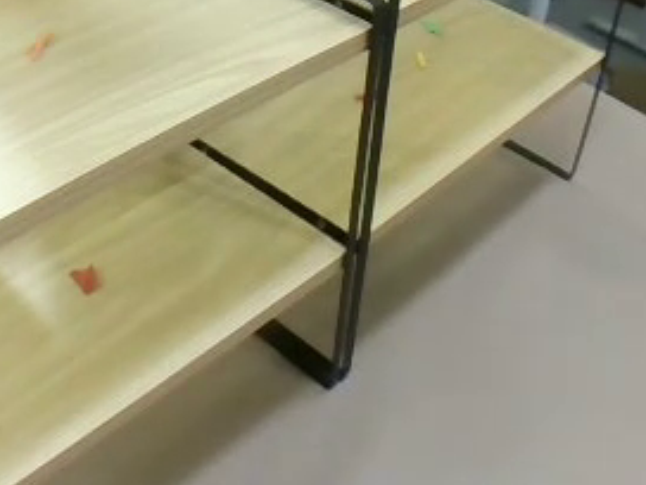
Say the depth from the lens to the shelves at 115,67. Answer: 0.441 m
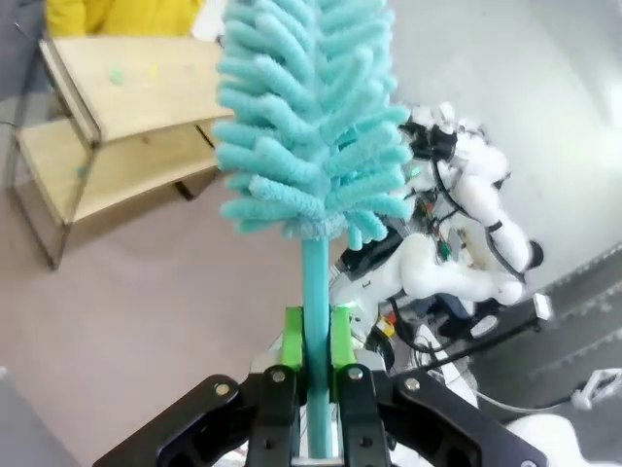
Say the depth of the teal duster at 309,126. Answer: 0.111 m
